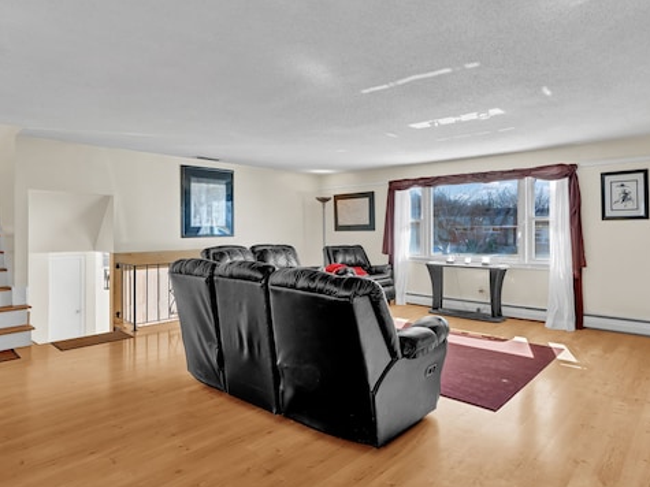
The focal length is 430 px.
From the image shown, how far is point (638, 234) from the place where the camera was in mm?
4908

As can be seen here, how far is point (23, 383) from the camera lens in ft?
13.3

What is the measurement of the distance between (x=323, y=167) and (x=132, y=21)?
541cm

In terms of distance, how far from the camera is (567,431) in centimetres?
276

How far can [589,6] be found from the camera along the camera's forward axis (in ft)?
6.38

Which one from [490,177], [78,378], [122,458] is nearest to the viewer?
[122,458]

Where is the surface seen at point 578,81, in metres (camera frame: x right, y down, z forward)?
(1.87, -1.20, 2.98)

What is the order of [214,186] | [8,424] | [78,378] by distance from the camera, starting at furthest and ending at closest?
[214,186] > [78,378] > [8,424]

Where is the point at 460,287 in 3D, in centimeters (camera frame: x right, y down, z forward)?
(214, 69, 664)

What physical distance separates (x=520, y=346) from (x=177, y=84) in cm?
430

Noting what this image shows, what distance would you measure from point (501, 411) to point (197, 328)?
2.50 meters

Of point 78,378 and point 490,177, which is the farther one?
point 490,177

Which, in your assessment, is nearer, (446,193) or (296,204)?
(446,193)

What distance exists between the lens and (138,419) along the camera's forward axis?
10.6ft

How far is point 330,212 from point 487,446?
249 inches

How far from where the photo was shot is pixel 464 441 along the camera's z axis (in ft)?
8.91

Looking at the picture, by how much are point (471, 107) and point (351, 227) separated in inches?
185

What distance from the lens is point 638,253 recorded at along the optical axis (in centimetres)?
492

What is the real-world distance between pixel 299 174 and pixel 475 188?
3522 millimetres

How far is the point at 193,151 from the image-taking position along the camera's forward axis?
6.17 metres

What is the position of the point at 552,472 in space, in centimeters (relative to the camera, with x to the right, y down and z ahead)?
(125, 125, 232)

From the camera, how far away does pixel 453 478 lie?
2317 mm

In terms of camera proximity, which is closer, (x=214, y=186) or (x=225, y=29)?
(x=225, y=29)
